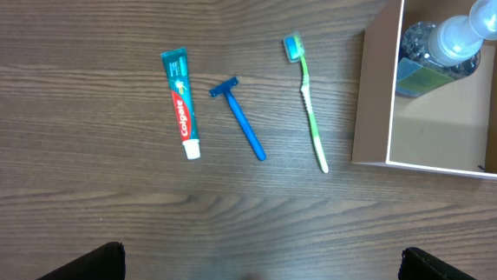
Would the left arm have the shorter reach to the Colgate toothpaste tube, if arms stood at the photo's left and right edges?
Options: no | yes
yes

Starting from the centre of the picture, which direction leads toward the Colgate toothpaste tube, right or left?
Options: right | left
left

